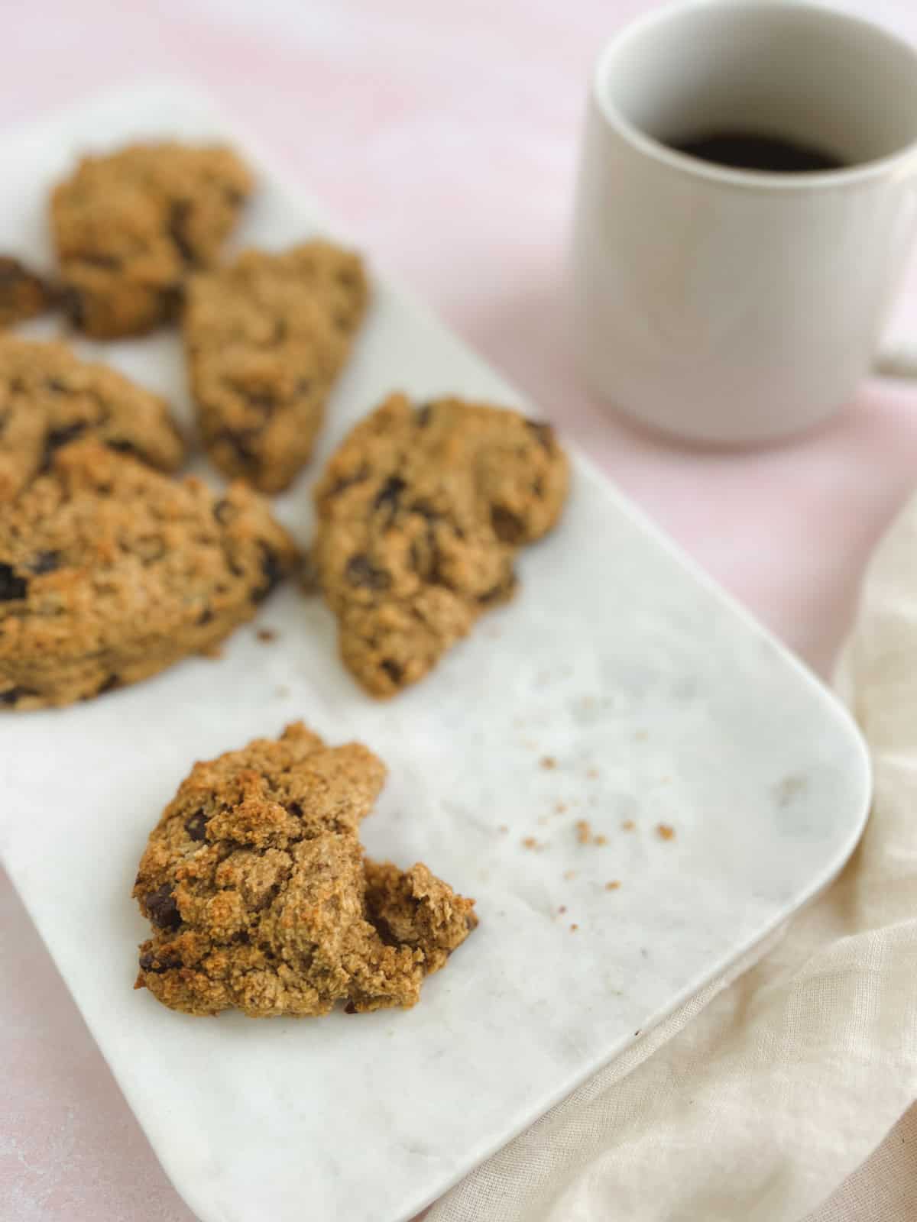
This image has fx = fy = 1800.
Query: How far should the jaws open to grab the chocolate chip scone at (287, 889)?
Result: 6.6 centimetres
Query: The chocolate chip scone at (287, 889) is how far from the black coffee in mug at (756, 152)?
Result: 23.5 centimetres
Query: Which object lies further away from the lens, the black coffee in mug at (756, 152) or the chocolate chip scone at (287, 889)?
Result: the black coffee in mug
